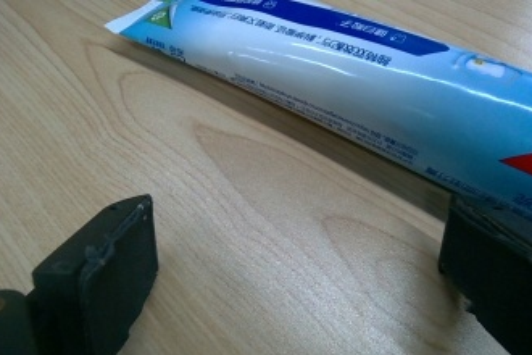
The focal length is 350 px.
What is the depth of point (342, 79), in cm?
10.4
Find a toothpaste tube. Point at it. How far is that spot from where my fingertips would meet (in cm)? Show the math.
Where the fingertips would meet: pixel (294, 213), depth ≈ 11.2 cm
Toothpaste tube: pixel (498, 131), depth ≈ 8.9 cm
Ahead = object depth - fingertip depth = 8.9 - 11.2 = -2.3 cm
Right of the fingertips ≈ 5.0 cm
Down from the fingertips ≈ -2.2 cm
Distance = √(ahead² + right² + down²) = √((-2.3)² + 5.0² + (-2.2)²) = 5.9 cm
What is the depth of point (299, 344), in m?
0.093
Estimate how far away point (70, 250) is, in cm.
6.4
